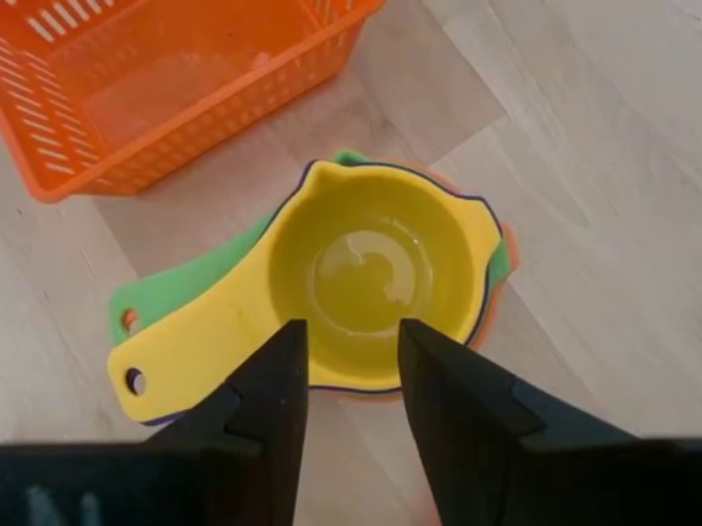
1. dist the spot at pixel 670,228 to the yellow cup near 373,278?
They're about 140 millimetres apart.
2. The yellow cup near 373,278 or the spot at pixel 448,107: which one is nearer the camera?
That's the yellow cup near 373,278.
3. Checking: how far is the spot at pixel 24,338 from my camera right now?
It's about 214 millimetres away.
4. From the camera, how far is the spot at pixel 76,291?
217 millimetres, roughly.
5. Along the viewing direction, how far away is the spot at pixel 282,181?
It's about 225 millimetres away.
6. Guess how far the spot at pixel 426,92 is from the lens.
That's 231 millimetres.
7. depth from camera for the spot at pixel 590,183
The spot at pixel 590,183 sits about 226 millimetres away.
8. how far away is the spot at pixel 670,228 from the camera in this shot
I'd say 224 millimetres.
